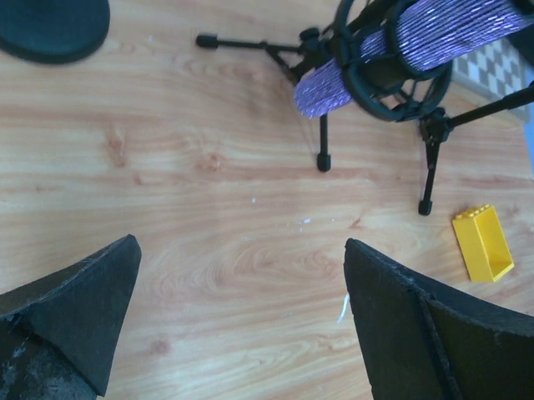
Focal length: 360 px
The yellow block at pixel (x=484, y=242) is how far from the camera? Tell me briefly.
Depth: 0.547 m.
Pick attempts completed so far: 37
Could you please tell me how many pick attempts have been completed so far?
37 pick attempts.
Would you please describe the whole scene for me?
Two dark gripper fingers reach in from the bottom corners over a mostly clear surface. At the upper right, a purple, textured cylindrical object sits in a black holder with thin legs, and a small yellow brick-like piece lies near the right edge. Part of a dark, rounded object is visible at the upper left.
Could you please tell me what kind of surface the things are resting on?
They are on a light surface with a wood-grain look.
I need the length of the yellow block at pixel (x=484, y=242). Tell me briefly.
around 0.108 m
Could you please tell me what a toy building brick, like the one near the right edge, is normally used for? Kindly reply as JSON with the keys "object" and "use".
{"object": "toy building brick", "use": "connecting with other bricks to build toy models and structures"}
